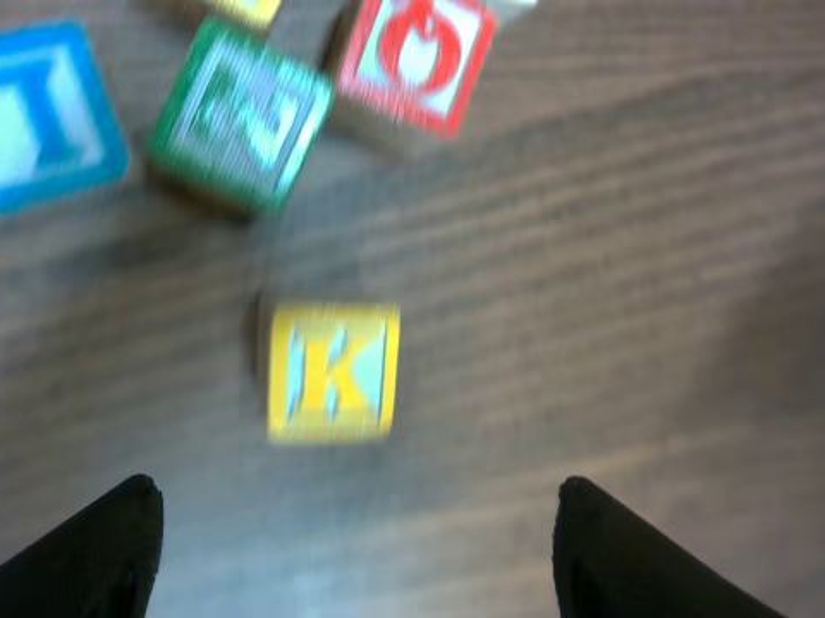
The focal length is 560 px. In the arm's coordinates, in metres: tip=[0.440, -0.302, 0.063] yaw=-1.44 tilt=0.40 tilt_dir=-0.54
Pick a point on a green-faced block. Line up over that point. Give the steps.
Green-faced block: pixel (251, 100)
Going straight down, the gripper lands at: (308, 437)
Offset right in the image ~ -0.012 m
Offset up in the image ~ 0.072 m
Image right, in the arm's axes = (cos(yaw), sin(yaw)) = (cos(-1.44), sin(-1.44)) = (0.130, -0.991)
Image up, in the arm's axes = (-sin(yaw), cos(yaw)) = (0.991, 0.130)
Move = offset right * image right + offset up * image up = -0.012 * (0.130, -0.991) + 0.072 * (0.991, 0.130) = (0.070, 0.021) m
Goal = tip + move = (0.440, -0.302) + (0.070, 0.021) = (0.510, -0.281) m
Distance to move = sqrt(0.070**2 + 0.021**2) = 0.073 m
Already lined up (within 0.02 m)? 0.073 >= 0.02, so no
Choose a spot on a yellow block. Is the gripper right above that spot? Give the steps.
Yellow block: pixel (332, 340)
Going straight down, the gripper lands at: (308, 437)
Offset right in the image ~ 0.005 m
Offset up in the image ~ 0.023 m
Image right, in the arm's axes = (cos(yaw), sin(yaw)) = (cos(-1.44), sin(-1.44)) = (0.130, -0.991)
Image up, in the arm's axes = (-sin(yaw), cos(yaw)) = (0.991, 0.130)
Move = offset right * image right + offset up * image up = 0.005 * (0.130, -0.991) + 0.023 * (0.991, 0.130) = (0.023, -0.002) m
Goal = tip + move = (0.440, -0.302) + (0.023, -0.002) = (0.463, -0.304) m
Distance to move = sqrt(0.023**2 + (-0.002)**2) = 0.023 m
Lined up (within 0.02 m)? 0.023 >= 0.02, so no
